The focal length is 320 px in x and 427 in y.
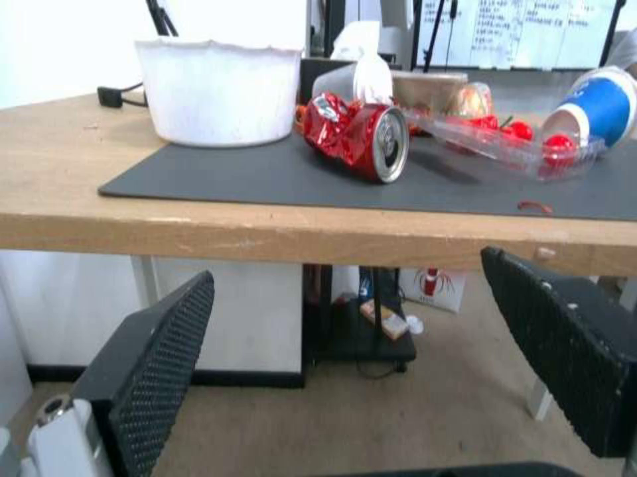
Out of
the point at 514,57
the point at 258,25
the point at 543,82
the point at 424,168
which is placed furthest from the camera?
the point at 543,82

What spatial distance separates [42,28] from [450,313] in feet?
5.24

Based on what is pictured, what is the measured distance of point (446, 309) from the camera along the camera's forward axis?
4.974 feet

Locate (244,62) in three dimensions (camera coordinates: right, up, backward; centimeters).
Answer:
(-8.2, 14.8, -34.7)

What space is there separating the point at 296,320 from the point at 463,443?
58.6 cm

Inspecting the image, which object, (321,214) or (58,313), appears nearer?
(321,214)

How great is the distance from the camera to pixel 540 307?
3.49 inches

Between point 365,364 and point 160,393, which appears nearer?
point 160,393

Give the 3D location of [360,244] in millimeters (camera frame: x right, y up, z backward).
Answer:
(29, 0, -234)

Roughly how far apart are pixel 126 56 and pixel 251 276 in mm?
538

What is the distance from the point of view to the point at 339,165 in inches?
13.72

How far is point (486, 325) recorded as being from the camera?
4.746 ft

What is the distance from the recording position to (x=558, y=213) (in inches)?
10.63

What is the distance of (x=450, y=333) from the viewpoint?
1.39 meters

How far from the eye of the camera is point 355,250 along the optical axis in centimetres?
23.5

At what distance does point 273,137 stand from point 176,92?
0.12 metres

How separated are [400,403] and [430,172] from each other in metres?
0.89

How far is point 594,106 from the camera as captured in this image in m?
0.40

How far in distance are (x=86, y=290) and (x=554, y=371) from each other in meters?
1.20

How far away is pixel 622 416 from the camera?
6.7 cm

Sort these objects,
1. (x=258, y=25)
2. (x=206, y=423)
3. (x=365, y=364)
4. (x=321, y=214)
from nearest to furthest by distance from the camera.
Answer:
(x=321, y=214) → (x=258, y=25) → (x=206, y=423) → (x=365, y=364)

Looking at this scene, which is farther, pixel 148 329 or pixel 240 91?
pixel 240 91

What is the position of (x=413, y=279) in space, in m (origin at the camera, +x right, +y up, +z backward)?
(0.432, -0.121, -1.509)
